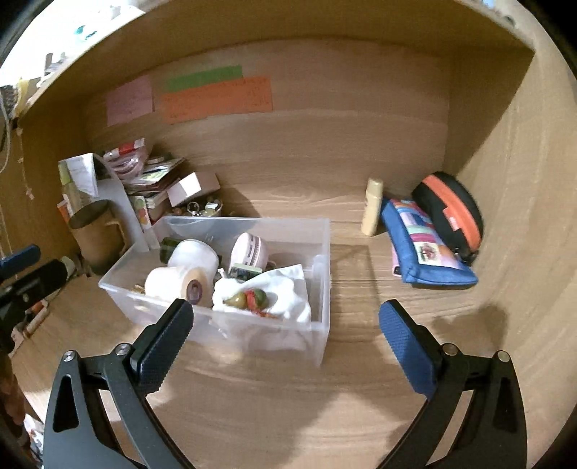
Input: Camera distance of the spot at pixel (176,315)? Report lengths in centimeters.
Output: 8.6 centimeters.
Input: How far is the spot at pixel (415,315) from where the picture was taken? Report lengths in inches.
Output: 9.1 inches.
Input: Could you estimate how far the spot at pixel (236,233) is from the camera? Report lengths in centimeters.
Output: 31.2 centimeters.
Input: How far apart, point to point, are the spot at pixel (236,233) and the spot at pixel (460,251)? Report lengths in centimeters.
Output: 31.3 centimeters.
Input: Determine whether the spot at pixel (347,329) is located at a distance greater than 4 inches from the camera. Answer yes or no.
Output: Yes.
